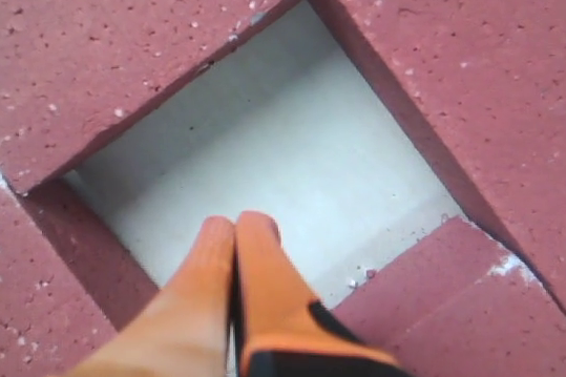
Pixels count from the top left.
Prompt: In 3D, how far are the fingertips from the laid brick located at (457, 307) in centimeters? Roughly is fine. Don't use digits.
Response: nine centimetres

